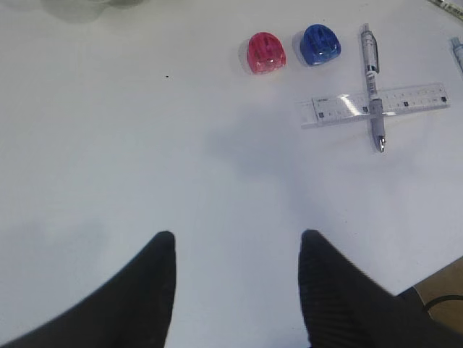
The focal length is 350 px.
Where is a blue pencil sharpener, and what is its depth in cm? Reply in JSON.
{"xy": [320, 46], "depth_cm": 37.6}
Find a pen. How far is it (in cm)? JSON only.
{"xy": [369, 41], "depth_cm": 39.3}
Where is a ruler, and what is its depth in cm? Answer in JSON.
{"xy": [322, 112], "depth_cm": 35.0}
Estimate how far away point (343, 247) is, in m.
0.336
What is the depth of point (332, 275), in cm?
8.9
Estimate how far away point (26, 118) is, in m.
0.346
